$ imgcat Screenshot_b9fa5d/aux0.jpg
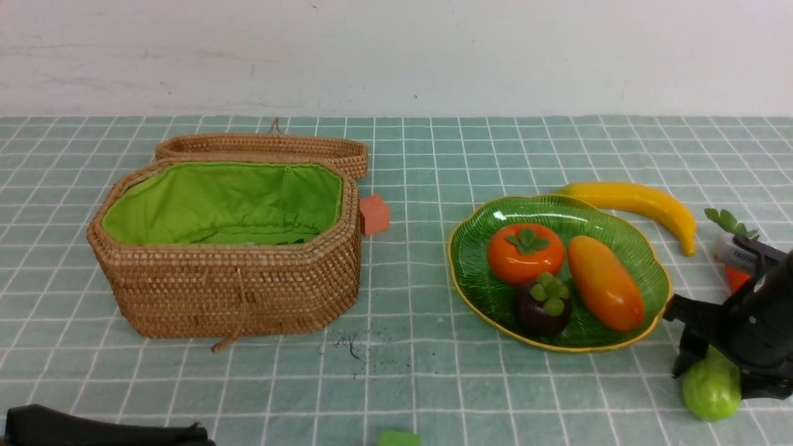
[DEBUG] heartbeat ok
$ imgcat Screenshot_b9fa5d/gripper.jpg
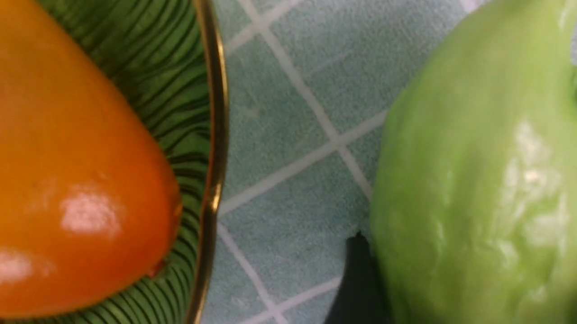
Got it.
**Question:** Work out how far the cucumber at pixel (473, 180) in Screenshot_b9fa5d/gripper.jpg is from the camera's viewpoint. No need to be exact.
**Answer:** 0.08 m

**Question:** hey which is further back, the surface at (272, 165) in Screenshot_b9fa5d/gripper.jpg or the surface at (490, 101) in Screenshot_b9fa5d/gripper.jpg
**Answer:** the surface at (272, 165) in Screenshot_b9fa5d/gripper.jpg

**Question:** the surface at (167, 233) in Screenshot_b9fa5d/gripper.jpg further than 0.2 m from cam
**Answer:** no

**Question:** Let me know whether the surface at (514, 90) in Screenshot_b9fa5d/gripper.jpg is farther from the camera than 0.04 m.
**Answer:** yes

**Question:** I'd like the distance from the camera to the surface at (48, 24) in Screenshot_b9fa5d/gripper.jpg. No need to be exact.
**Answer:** 0.09 m

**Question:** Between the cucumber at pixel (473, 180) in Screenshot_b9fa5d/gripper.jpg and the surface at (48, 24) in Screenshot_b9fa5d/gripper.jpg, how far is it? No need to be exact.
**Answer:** 0.10 m

